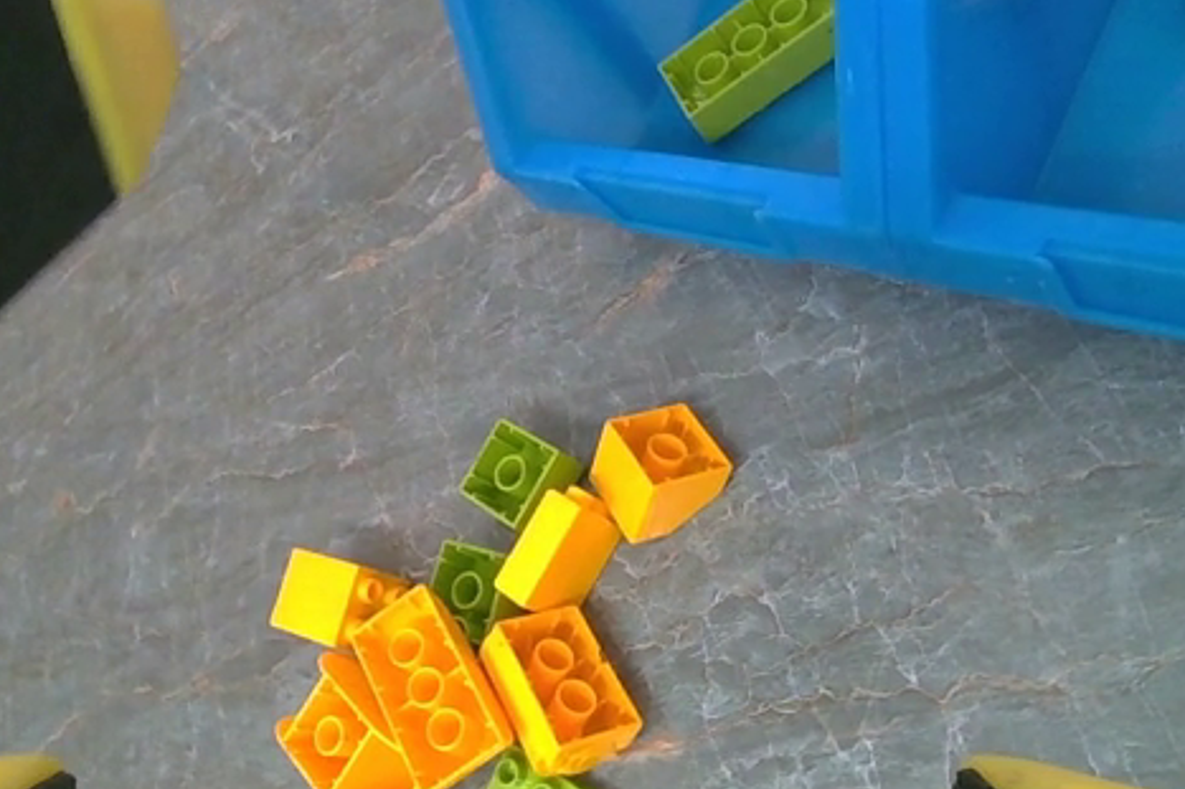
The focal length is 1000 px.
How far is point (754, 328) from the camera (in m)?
0.344
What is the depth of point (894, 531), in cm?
29.4
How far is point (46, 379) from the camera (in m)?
0.628
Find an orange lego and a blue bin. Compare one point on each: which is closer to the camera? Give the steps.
Orange lego: at (564, 701), depth ≈ 31.8 cm
Blue bin: at (1039, 125), depth ≈ 28.7 cm
Compare the depths: 28.7 < 31.8
Closer to the camera: blue bin
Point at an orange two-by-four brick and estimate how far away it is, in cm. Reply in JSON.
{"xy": [338, 747], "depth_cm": 33.9}
